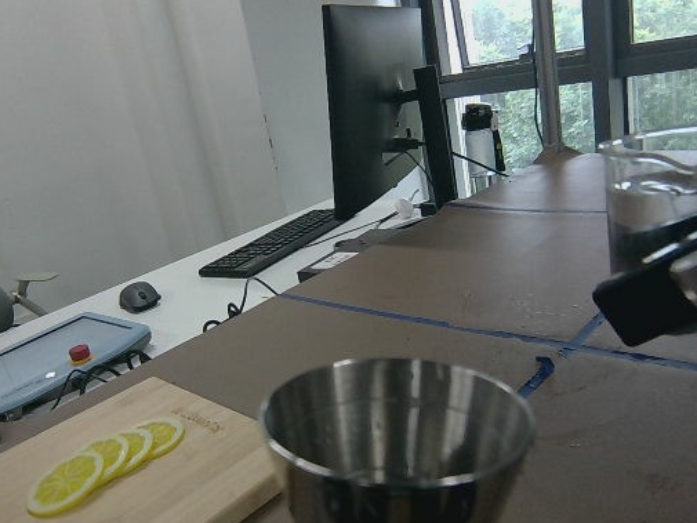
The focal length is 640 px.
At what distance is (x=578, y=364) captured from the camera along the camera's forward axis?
540 mm

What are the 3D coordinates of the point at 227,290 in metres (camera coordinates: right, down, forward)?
(-0.236, 0.057, 1.241)

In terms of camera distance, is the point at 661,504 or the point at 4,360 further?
the point at 4,360

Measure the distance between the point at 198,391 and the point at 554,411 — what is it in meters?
0.331

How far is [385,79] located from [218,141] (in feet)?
5.063

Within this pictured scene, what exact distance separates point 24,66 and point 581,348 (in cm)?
246.1

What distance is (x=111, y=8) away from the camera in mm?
2619

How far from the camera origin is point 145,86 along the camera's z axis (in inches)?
105.18

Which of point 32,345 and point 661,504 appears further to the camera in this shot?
point 32,345

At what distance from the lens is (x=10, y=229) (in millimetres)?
2405

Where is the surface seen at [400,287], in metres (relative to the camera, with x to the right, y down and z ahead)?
(0.065, 0.033, 0.791)

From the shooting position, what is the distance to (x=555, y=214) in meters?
0.967

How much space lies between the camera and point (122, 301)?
1.235m

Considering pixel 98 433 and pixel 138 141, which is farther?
pixel 138 141

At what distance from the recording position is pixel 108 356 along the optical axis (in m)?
0.954

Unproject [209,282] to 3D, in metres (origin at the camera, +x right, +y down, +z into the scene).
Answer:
(-0.286, 0.043, 1.310)

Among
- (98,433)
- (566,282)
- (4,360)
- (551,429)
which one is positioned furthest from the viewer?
(4,360)

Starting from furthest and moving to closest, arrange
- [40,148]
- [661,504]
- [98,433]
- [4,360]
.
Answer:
[40,148] → [4,360] → [98,433] → [661,504]

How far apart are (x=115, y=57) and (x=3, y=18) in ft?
1.445

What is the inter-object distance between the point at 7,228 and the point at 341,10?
1941 millimetres

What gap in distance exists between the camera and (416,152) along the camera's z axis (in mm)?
1308

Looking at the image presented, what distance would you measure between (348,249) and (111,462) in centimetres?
69.6

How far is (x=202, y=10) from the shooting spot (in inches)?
93.46
